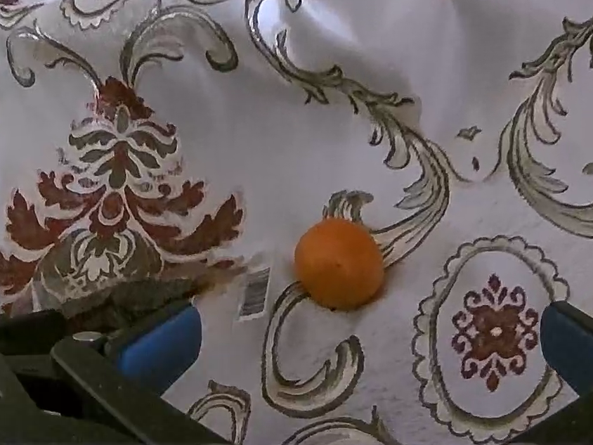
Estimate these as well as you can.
Question: Is the small orange located at x=339, y=264 narrow enough to fit between fingers that open to 8 cm?
Answer: yes

Question: Along the camera's axes, how far is it from the barcode label located at x=257, y=283 to the small orange located at x=339, y=264 in each of left/right, up/down and forward/back? No need to be exact.
Answer: right: 4 cm, up: 1 cm, back: 1 cm

